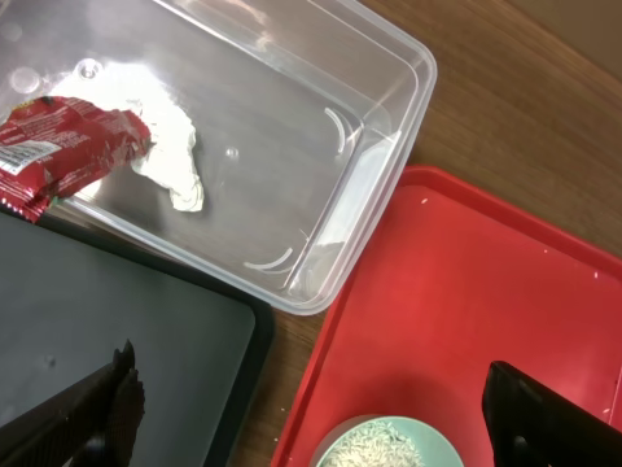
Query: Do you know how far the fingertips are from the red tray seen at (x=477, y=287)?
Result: The red tray seen at (x=477, y=287) sits 30.3 centimeters from the gripper's fingertips.
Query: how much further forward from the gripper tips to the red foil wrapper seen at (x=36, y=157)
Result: The fingertips would draw level with the red foil wrapper seen at (x=36, y=157) after a forward move of 12.2 centimeters.
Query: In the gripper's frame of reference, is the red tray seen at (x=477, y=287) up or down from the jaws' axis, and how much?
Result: For the arm to point straight at the red tray seen at (x=477, y=287), its up/down shift in the tool frame is 12.7 centimeters down.
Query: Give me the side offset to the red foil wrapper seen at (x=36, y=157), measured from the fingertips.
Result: In the left-right direction, the red foil wrapper seen at (x=36, y=157) is displaced from the claw by 13.0 centimeters left.
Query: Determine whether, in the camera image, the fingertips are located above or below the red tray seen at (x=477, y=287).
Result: In the camera image, the fingertips are below the red tray seen at (x=477, y=287).
